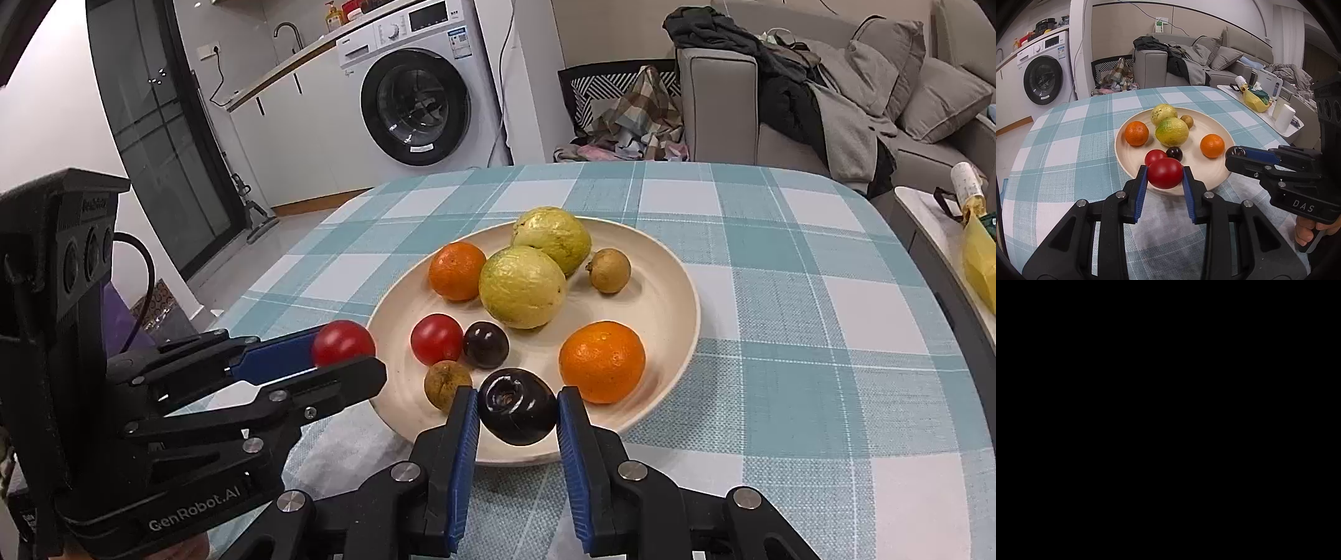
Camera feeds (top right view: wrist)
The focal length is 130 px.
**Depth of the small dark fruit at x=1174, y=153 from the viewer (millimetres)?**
208 millimetres

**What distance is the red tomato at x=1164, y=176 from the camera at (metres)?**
0.109 metres

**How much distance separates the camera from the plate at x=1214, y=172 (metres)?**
0.209 metres

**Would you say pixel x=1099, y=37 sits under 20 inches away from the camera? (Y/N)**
N

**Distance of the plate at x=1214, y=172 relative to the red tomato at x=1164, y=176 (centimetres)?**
13.3 centimetres

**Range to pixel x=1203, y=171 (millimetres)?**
212 millimetres

